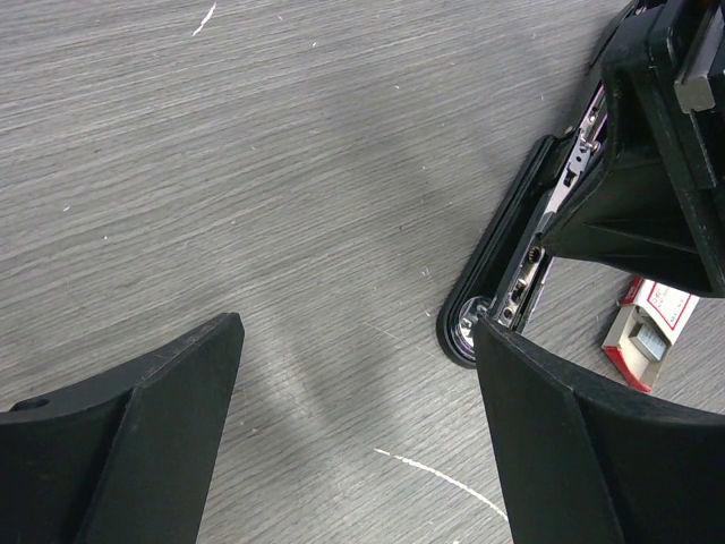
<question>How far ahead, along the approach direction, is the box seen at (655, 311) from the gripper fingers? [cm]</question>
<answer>6.7 centimeters</answer>
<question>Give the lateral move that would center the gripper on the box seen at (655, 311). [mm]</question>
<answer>175 millimeters right</answer>
